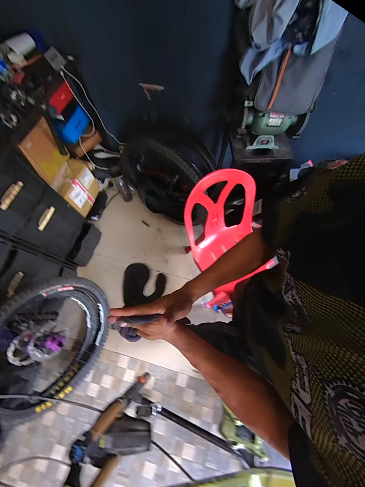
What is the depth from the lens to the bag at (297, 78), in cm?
71.4
